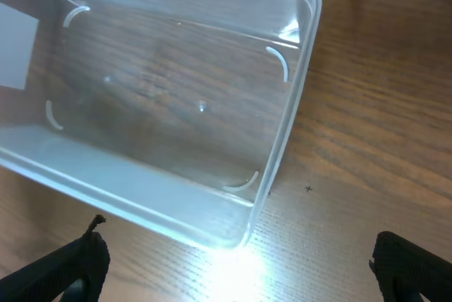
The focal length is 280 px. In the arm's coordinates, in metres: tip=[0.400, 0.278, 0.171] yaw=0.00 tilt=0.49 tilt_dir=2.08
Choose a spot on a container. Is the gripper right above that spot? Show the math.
Container: pixel (133, 93)
Where the gripper would land: (285, 188)
Error right in the picture ≈ -0.168 m
Error up in the picture ≈ 0.099 m
Picture right, in the arm's axes = (cos(yaw), sin(yaw)) = (cos(0.00), sin(0.00)) = (1.000, 0.000)
Picture up, in the arm's axes = (-sin(yaw), cos(yaw)) = (0.000, 1.000)
Move = error right · picture right + error up · picture up = -0.168 · (1.000, 0.000) + 0.099 · (0.000, 1.000) = (-0.168, 0.099) m
New position = tip + move = (0.400, 0.278) + (-0.168, 0.099) = (0.232, 0.377) m
Length of the move = √((-0.168)² + 0.099²) = 0.195 m
Lined up (within 0.02 m)? 0.195 ≥ 0.02, so no
